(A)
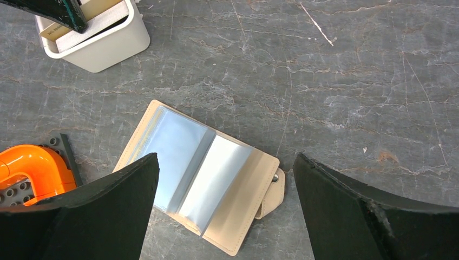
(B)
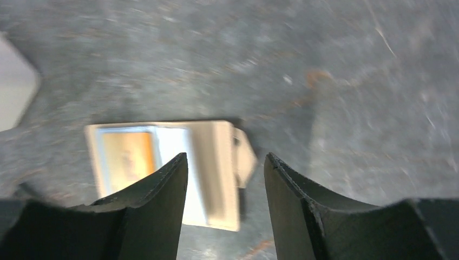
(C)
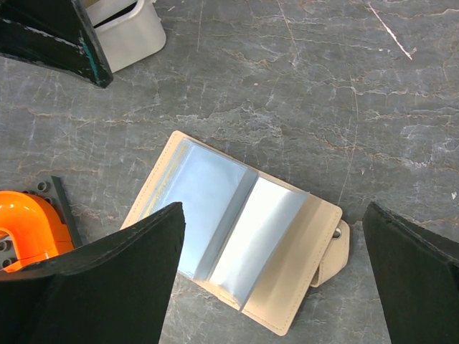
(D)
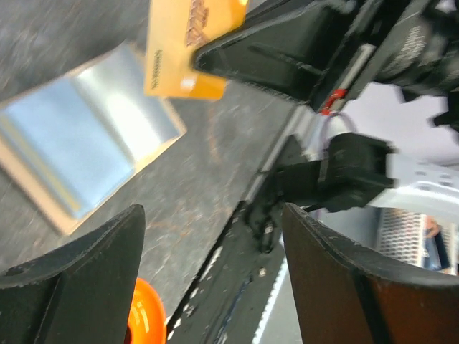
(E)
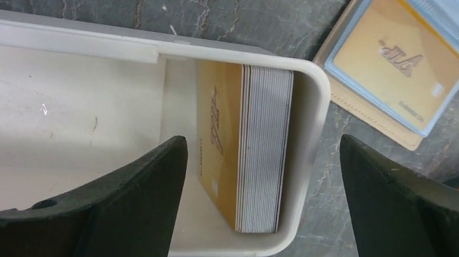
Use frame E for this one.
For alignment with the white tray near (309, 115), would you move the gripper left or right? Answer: right
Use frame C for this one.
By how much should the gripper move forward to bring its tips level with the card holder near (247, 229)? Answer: 3.6 centimeters
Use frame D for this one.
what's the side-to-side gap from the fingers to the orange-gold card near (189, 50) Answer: left by 1.3 centimeters
